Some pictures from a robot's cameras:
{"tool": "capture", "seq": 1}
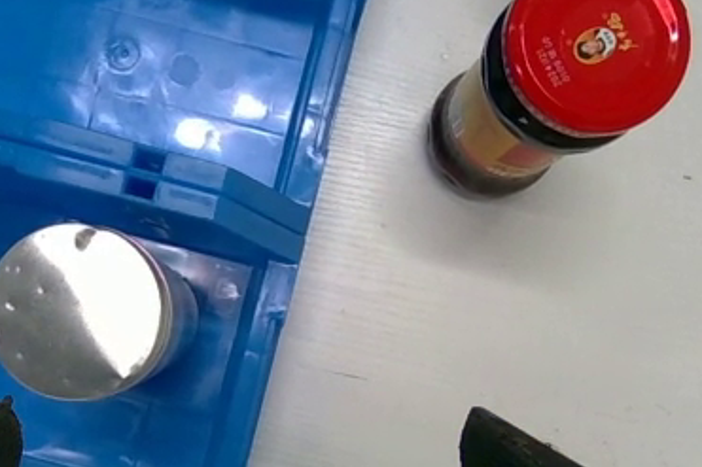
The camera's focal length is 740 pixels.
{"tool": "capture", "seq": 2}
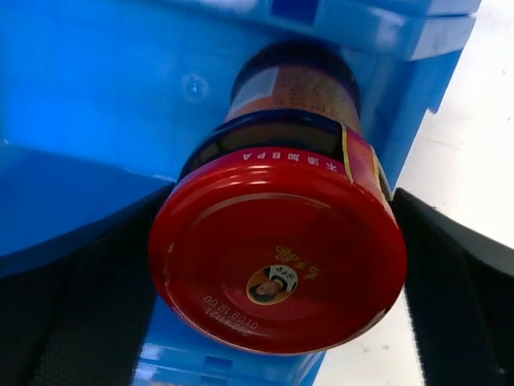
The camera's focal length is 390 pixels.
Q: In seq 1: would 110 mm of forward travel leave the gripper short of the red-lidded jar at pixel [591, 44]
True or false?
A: True
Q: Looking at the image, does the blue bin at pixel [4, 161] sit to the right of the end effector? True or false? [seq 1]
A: False
